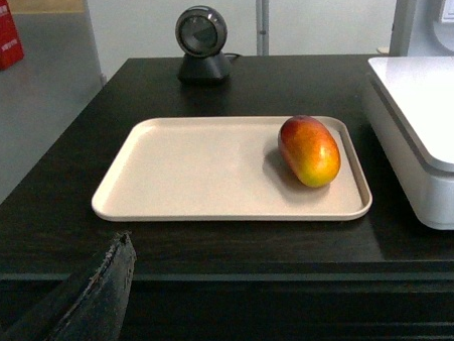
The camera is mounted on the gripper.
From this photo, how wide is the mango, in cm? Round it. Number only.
6

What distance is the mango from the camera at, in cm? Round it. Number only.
44

